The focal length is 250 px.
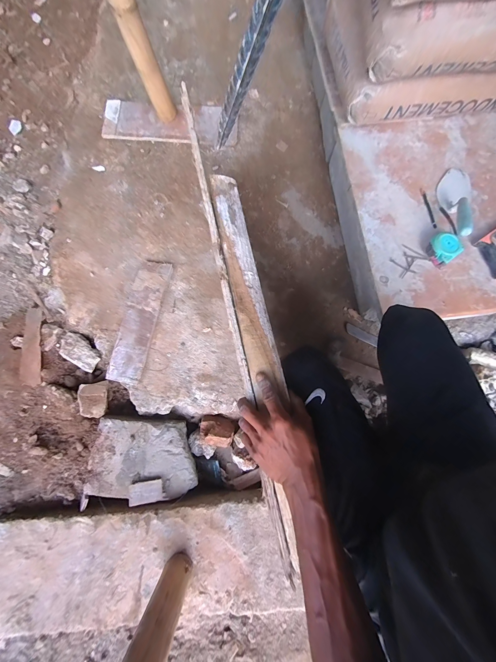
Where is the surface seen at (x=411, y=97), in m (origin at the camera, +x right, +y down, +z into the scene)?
(0.445, -0.635, 0.692)

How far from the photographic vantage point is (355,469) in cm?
41.4

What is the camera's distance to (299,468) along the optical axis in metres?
0.351

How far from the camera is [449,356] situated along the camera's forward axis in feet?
1.536

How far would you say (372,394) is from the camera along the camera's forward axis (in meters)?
0.776

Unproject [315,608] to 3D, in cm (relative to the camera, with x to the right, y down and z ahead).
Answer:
(7.7, 31.7, 29.0)

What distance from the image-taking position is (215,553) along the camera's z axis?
0.629 meters

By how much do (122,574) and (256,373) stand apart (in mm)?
654

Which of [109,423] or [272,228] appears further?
[272,228]

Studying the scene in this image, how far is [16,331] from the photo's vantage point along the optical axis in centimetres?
83.1

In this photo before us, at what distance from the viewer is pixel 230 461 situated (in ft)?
2.460

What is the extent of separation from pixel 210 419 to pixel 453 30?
1.117 meters

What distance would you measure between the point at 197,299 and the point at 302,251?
0.381 m

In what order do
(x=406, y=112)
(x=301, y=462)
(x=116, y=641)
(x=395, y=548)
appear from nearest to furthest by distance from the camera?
(x=395, y=548), (x=301, y=462), (x=116, y=641), (x=406, y=112)

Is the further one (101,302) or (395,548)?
(101,302)

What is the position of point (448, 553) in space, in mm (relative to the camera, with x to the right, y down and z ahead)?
(164, 181, 207)

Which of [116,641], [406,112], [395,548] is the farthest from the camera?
[406,112]

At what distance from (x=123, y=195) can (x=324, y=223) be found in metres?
0.708

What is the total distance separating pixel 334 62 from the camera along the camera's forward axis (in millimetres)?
750

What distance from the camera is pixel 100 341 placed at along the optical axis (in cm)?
79.7

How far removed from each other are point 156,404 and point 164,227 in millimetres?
587

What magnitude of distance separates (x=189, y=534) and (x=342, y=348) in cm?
64.6
